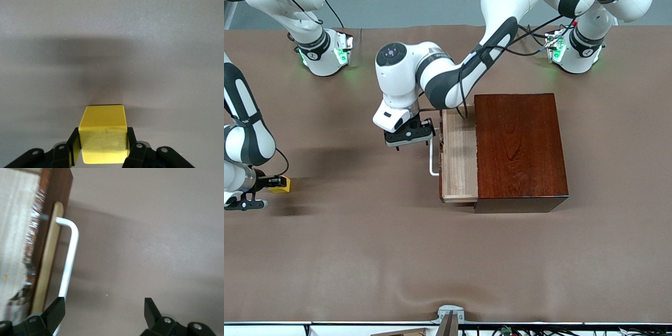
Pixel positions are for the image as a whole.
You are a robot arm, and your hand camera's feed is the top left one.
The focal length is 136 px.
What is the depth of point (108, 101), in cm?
17.7
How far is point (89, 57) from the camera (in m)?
0.16
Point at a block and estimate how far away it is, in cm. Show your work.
Pixel: (103, 138)
Endpoints: (79, 137), (127, 132)
Apparent span = sqrt((127 - 79)^2 + (137 - 132)^2) = 48 px
True span: about 4.8 cm
Depth = focal length * true span / apparent span = 136 * 4.8 / 48 = 13.6 cm
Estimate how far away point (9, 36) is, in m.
0.15
